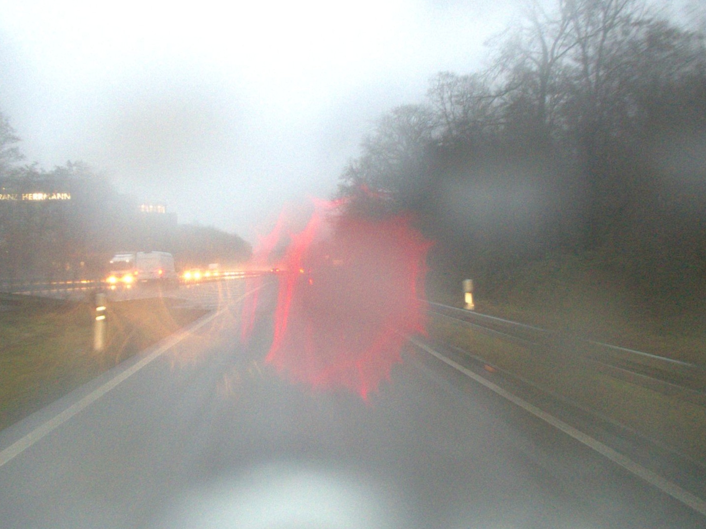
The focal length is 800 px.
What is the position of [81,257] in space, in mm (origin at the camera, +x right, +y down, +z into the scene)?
(-4810, -124, 13928)

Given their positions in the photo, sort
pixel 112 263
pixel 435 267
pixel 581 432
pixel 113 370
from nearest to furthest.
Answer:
pixel 581 432 → pixel 113 370 → pixel 112 263 → pixel 435 267

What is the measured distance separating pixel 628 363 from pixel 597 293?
1686cm

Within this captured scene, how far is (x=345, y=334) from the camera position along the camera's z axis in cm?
2697

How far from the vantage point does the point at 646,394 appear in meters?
9.20

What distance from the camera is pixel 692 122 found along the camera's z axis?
21481 mm

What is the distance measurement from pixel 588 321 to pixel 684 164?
15.8 ft

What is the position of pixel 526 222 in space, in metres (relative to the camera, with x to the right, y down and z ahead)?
(8.15, -1.89, 38.04)

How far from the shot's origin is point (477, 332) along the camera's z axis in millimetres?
15084

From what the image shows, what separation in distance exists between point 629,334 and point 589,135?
53.1ft

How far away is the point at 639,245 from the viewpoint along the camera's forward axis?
78.0 ft

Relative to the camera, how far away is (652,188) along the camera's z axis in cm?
2032

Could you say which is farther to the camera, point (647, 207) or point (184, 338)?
point (647, 207)

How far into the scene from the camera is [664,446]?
23.3ft

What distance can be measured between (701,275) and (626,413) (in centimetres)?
1363

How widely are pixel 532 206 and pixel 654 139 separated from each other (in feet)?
50.3

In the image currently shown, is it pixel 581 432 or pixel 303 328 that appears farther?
pixel 303 328

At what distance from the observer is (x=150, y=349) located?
1400 centimetres

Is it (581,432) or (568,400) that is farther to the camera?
(568,400)

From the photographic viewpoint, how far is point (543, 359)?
11.0m

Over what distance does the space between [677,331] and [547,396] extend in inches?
370

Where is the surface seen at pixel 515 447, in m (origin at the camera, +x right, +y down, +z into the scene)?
(1.41, 1.52, 7.03)

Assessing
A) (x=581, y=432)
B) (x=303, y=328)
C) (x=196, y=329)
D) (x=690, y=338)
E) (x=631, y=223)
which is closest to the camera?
(x=581, y=432)
